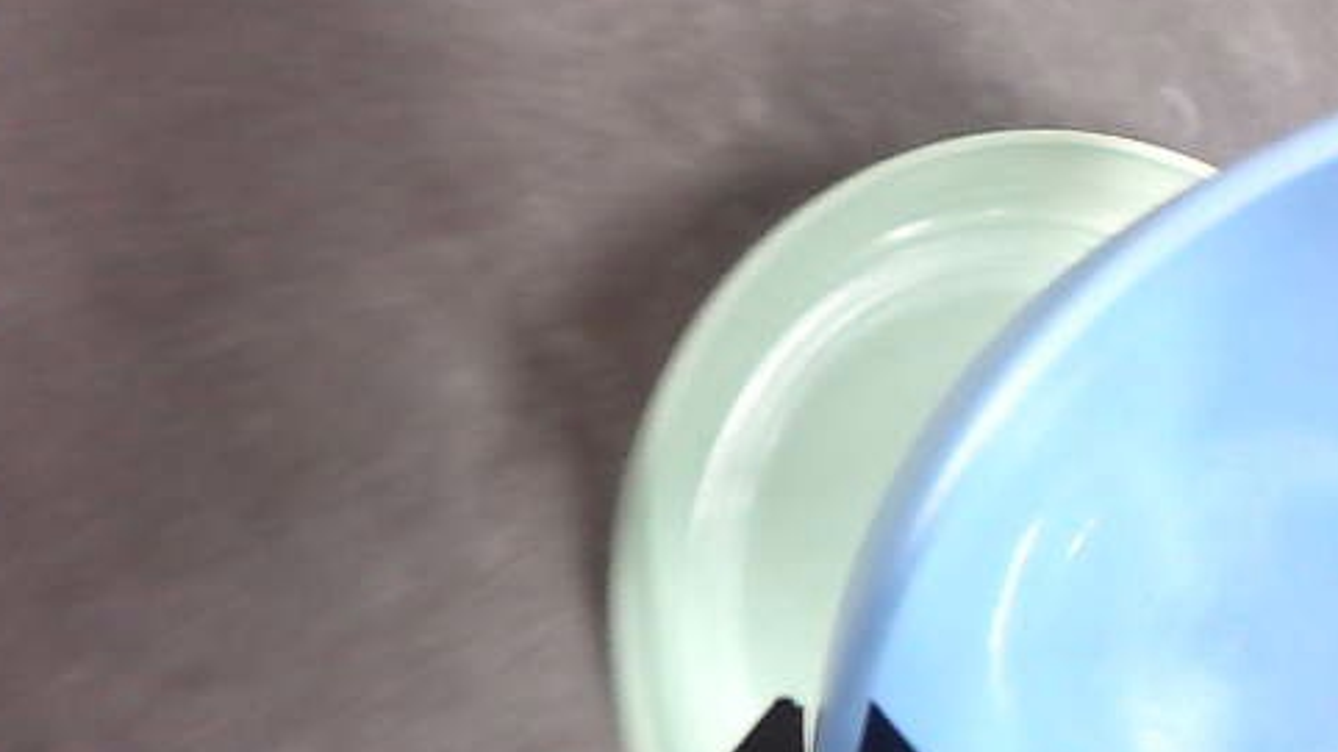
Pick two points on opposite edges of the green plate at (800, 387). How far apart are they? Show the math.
Physical size: about 15.0 cm
Opposite edges: (619, 698), (1037, 130)
Apparent size = sqrt((1037 - 619)^2 + (698 - 130)^2) = 705 px
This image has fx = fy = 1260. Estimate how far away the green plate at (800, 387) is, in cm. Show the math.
Depth = focal length * physical size / apparent size = 1260 * 15.0 / 705 = 26.8 cm
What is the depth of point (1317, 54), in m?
0.338
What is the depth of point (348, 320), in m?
0.254
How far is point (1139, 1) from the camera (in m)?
0.326
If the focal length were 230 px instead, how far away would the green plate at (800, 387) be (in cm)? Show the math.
Depth = focal length * physical size / apparent size = 230 * 15.0 / 705 = 4.9 cm
